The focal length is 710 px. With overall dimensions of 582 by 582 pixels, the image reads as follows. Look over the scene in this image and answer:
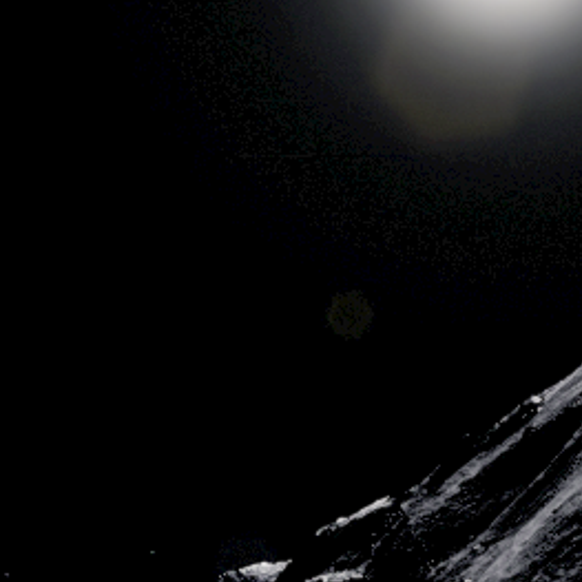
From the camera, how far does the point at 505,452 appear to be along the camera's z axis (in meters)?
46.4

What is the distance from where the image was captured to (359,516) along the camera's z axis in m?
60.7

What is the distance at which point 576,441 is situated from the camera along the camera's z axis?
3089 centimetres

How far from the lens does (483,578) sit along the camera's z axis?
25.7 meters

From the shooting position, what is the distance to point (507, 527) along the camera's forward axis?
104 feet

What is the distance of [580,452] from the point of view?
27.5m

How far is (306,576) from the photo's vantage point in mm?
58386
